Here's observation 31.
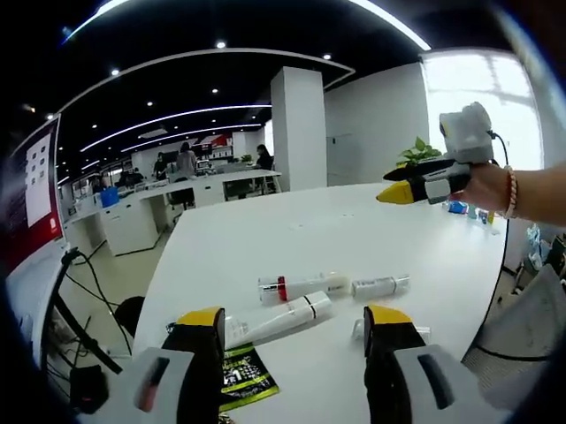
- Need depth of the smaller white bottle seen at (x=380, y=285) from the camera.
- About 30.1 cm.
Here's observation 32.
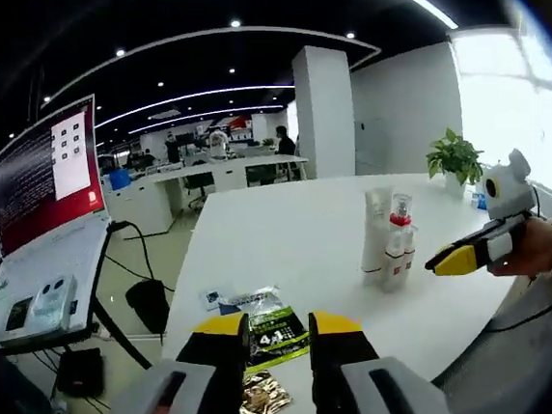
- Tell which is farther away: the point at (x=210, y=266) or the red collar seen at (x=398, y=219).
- Farther: the point at (x=210, y=266)
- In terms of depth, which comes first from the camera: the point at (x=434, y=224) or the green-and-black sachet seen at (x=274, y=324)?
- Should be the green-and-black sachet seen at (x=274, y=324).
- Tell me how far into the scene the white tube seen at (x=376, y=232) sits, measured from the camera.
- It's roughly 30.8 cm from the lens.
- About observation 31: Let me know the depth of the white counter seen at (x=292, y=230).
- Approximately 63.0 cm.
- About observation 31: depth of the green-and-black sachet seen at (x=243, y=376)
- It's 17.8 cm away.
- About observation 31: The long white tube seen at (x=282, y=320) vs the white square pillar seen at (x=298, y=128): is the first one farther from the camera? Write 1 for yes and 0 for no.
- 0
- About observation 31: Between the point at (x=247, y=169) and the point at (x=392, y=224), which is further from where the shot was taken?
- The point at (x=247, y=169) lies farther out.
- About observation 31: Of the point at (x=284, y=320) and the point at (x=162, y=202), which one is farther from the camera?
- That would be the point at (x=162, y=202).
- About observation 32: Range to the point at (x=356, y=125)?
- 344.0 cm or so.
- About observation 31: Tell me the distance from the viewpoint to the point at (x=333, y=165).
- Around 364.3 cm.
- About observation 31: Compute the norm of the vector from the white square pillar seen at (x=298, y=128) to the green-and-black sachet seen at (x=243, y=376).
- Roughly 292.5 cm.
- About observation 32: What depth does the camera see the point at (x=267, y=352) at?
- Somewhere near 23.1 cm.
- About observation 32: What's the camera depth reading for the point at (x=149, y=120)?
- I'd estimate 435.0 cm.
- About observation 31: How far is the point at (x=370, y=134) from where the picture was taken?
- I'd say 262.1 cm.
